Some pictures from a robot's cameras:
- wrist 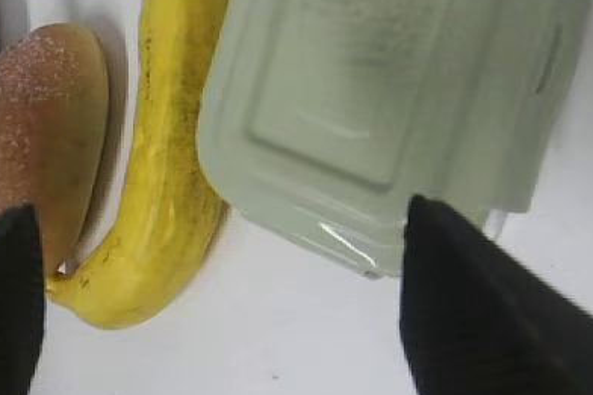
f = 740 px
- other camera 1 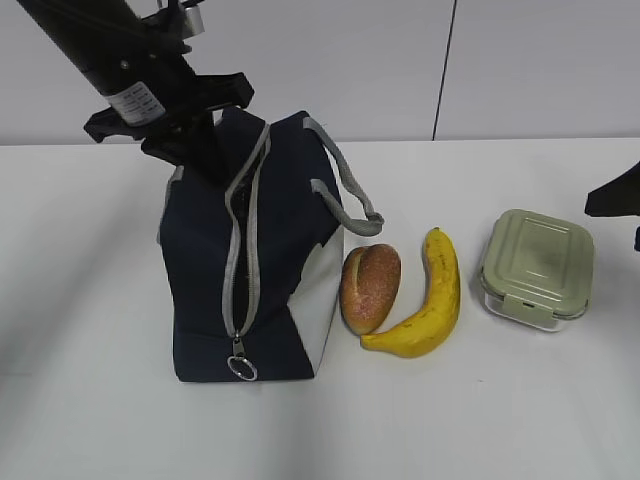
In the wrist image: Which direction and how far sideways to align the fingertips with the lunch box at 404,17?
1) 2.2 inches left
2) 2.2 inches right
2

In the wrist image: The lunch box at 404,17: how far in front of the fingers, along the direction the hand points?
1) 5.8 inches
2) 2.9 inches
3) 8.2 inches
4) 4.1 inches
4

